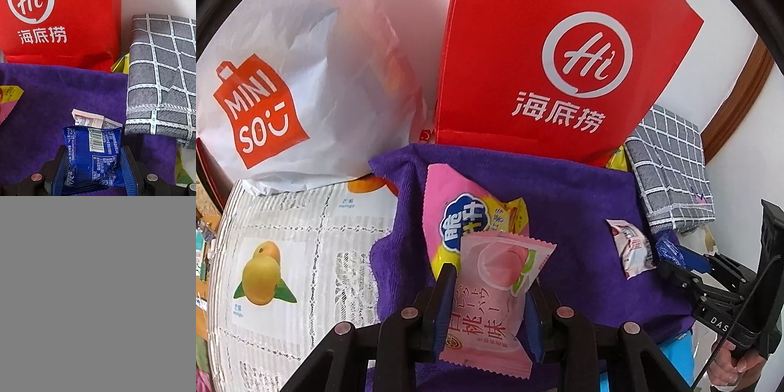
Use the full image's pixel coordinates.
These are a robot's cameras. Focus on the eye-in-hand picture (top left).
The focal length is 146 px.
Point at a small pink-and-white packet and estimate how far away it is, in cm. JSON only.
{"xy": [92, 120], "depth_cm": 17.0}
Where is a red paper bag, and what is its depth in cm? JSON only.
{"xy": [54, 10], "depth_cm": 15.0}
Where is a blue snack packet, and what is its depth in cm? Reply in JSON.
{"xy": [92, 159], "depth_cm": 10.4}
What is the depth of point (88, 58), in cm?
20.7
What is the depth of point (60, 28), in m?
0.171
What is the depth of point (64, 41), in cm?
18.8
